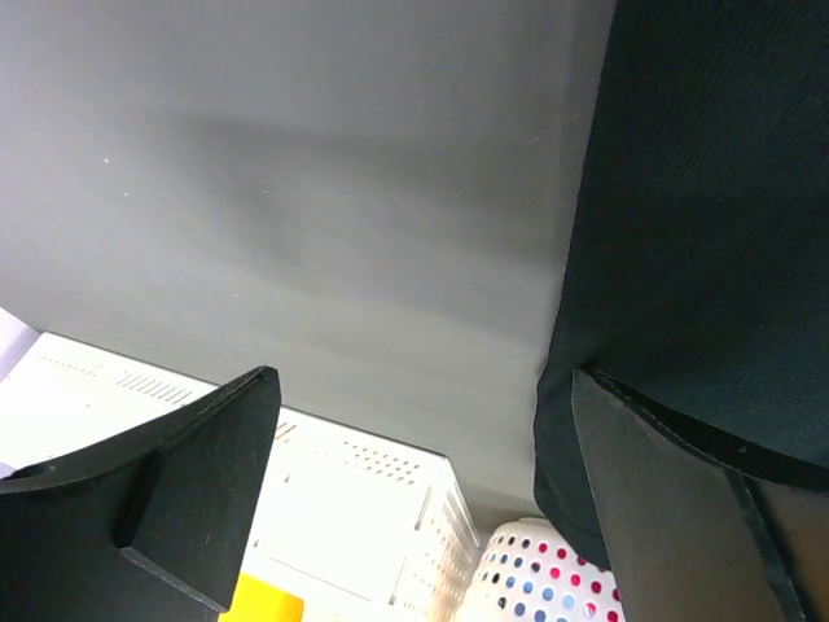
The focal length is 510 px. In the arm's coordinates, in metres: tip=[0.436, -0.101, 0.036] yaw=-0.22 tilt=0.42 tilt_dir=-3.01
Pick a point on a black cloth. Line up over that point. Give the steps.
Black cloth: at (694, 294)
Where the gripper would land: (448, 324)
Error right in the image: about 0.053 m
Error up in the image: about 0.051 m
Image right, in the arm's axes = (cos(yaw), sin(yaw)) = (cos(-0.22), sin(-0.22)) = (0.976, -0.218)
Image up, in the arm's axes = (-sin(yaw), cos(yaw)) = (0.218, 0.976)
Move = error right * image right + error up * image up = 0.053 * (0.976, -0.218) + 0.051 * (0.218, 0.976) = (0.063, 0.038) m
New position = tip + move = (0.436, -0.101) + (0.063, 0.038) = (0.499, -0.063) m
Distance to move = sqrt(0.063^2 + 0.038^2) = 0.074 m
Already lined up (within 0.02 m)? 0.074 >= 0.02, so no
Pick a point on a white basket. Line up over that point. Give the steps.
White basket: at (364, 530)
Where the gripper would land: (448, 324)
Error right in the image: about -0.023 m
Error up in the image: about -0.148 m
Image right, in the arm's axes = (cos(yaw), sin(yaw)) = (cos(-0.22), sin(-0.22)) = (0.976, -0.218)
Image up, in the arm's axes = (-sin(yaw), cos(yaw)) = (0.218, 0.976)
Move = error right * image right + error up * image up = -0.023 * (0.976, -0.218) + (-0.148) * (0.218, 0.976) = (-0.055, -0.139) m
New position = tip + move = (0.436, -0.101) + (-0.055, -0.139) = (0.381, -0.240) m
Distance to move = sqrt((-0.055)^2 + (-0.139)^2) = 0.149 m
Already lined up (within 0.02 m)? 0.149 >= 0.02, so no
